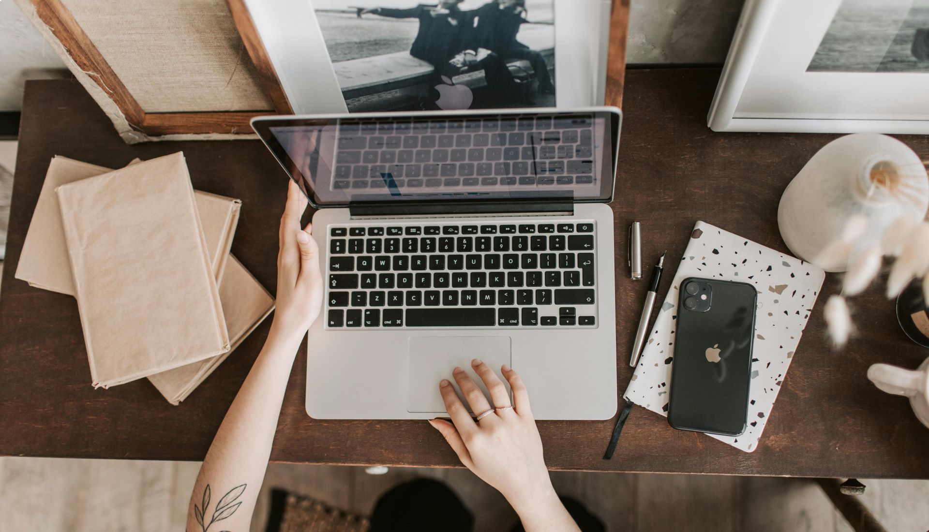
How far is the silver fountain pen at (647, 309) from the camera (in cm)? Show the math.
Opposite edges: (661, 254), (632, 367)
Physical size across the view ≈ 16.5 cm
Apparent size = sqrt((661 - 632)^2 + (367 - 254)^2) = 117 px
Focal length ≈ 500 px
Distance from the camera = focal length * physical size / apparent size = 500 * 16.5 / 117 = 70.5 cm
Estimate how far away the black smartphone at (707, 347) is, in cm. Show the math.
Opposite edges: (720, 280), (705, 433)
Physical size across the view ≈ 21.1 cm
Apparent size = sqrt((720 - 705)^2 + (433 - 280)^2) = 154 px
Distance from the camera = focal length * physical size / apparent size = 500 * 21.1 / 154 = 68.5 cm
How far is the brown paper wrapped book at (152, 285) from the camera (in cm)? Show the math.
Opposite edges: (112, 170), (164, 370)
Physical size across the view ≈ 30.0 cm
Apparent size = sqrt((164 - 112)^2 + (370 - 170)^2) = 207 px
Distance from the camera = focal length * physical size / apparent size = 500 * 30.0 / 207 = 72.5 cm
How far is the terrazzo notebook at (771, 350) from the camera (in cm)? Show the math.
Opposite edges: (785, 254), (708, 436)
Physical size across the view ≈ 27.5 cm
Apparent size = sqrt((785 - 708)^2 + (436 - 254)^2) = 198 px
Distance from the camera = focal length * physical size / apparent size = 500 * 27.5 / 198 = 69.4 cm
